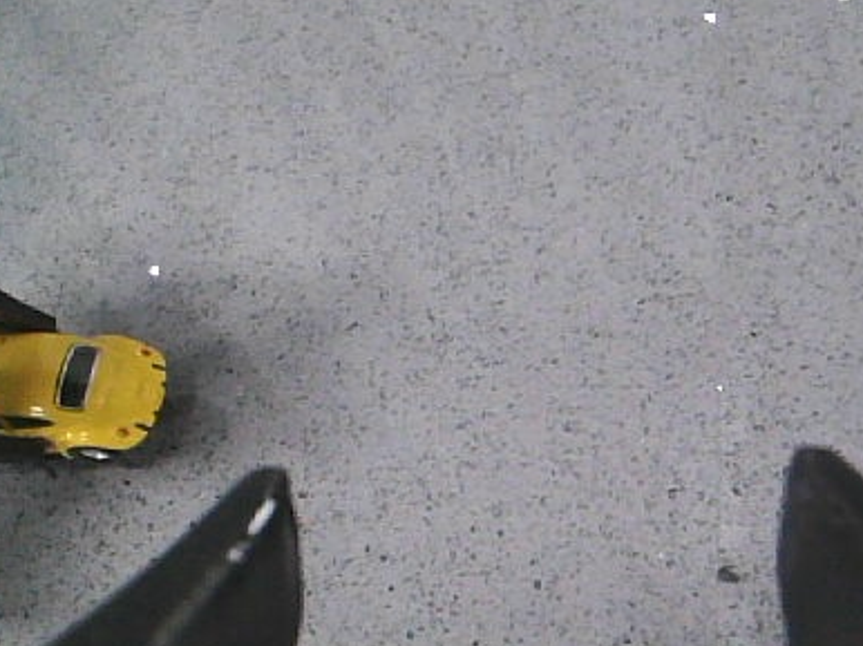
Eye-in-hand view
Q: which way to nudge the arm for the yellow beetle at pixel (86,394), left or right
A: The yellow beetle at pixel (86,394) lies to the gripper's left.
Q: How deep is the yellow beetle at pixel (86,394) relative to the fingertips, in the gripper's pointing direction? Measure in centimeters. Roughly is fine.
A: The gripper's remaining advance to be level with the yellow beetle at pixel (86,394) is 25 cm.
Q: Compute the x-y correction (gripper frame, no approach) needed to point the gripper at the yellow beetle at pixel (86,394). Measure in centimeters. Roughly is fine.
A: Aligning the claw with the yellow beetle at pixel (86,394) in the gripper frame takes 16 cm to the left and 12 cm down.
